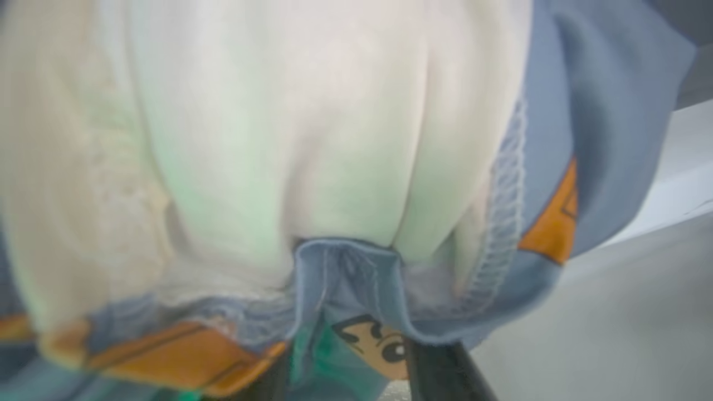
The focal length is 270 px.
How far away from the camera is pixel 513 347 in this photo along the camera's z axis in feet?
1.245
